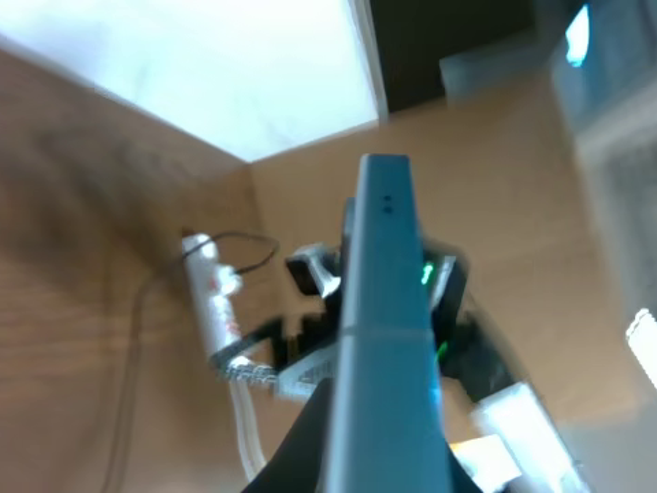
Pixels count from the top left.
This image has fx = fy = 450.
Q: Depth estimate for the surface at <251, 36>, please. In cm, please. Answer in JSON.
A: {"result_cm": 58.9}
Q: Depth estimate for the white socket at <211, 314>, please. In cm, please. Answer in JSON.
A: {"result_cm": 72.8}
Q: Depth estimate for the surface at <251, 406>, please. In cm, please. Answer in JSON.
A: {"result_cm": 81.9}
